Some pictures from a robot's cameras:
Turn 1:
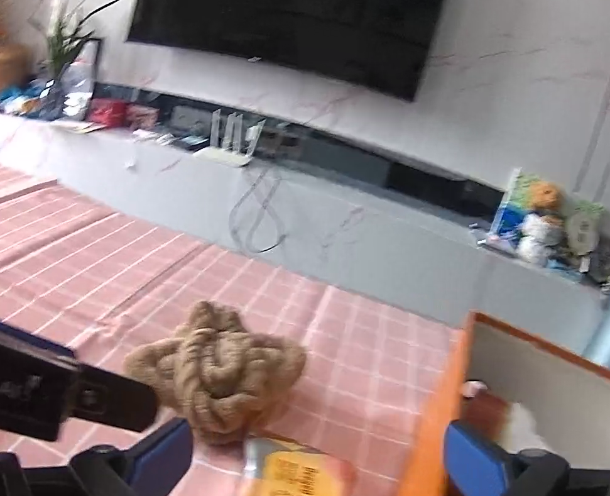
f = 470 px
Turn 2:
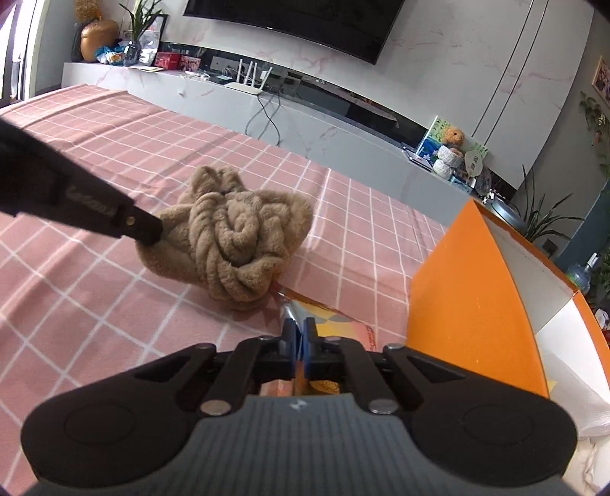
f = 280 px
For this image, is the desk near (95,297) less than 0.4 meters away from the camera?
Yes

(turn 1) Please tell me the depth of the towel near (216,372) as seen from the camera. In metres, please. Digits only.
0.31

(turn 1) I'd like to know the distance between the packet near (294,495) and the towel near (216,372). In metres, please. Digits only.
0.10

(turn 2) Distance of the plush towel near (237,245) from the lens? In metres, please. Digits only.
0.18

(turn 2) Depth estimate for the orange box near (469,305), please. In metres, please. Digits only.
0.16

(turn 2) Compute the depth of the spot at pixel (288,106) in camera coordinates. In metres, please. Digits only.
1.29

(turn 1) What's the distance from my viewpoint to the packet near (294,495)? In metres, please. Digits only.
0.24

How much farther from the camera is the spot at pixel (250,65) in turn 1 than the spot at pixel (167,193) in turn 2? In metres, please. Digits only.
1.51

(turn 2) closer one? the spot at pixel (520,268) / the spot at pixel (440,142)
spot at pixel (520,268)

